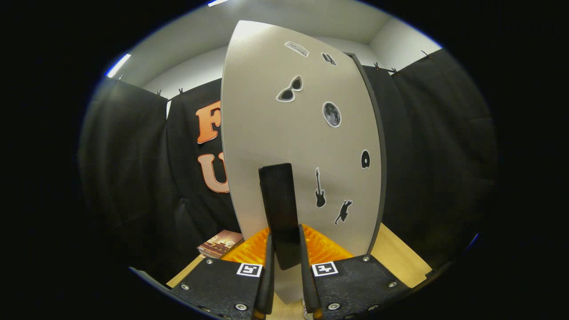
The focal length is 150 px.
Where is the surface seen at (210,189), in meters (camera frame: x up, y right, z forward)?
(-0.178, -0.513, 0.844)

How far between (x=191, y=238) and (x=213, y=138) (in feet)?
2.822

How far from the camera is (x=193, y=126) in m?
0.825

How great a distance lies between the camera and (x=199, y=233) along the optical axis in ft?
2.686

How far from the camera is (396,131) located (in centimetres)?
74.2

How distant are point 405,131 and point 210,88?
1.414 metres

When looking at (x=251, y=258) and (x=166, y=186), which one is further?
(x=166, y=186)

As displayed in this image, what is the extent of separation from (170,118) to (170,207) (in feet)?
2.562

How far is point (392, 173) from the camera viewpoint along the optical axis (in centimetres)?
77.8

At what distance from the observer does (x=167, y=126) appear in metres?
0.806

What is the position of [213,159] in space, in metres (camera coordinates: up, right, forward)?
(0.046, -0.470, 0.823)

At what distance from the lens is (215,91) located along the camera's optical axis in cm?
80.0

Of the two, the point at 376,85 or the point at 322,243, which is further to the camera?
the point at 376,85

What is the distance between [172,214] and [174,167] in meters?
0.401

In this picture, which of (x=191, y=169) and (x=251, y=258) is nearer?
(x=251, y=258)

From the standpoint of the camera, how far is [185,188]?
2.734ft

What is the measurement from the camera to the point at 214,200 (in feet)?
2.787

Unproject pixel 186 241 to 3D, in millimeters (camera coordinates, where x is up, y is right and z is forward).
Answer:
(-658, -774, 755)

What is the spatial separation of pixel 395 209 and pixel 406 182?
9.26 inches

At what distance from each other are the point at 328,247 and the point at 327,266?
30 millimetres

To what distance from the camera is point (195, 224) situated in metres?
0.826
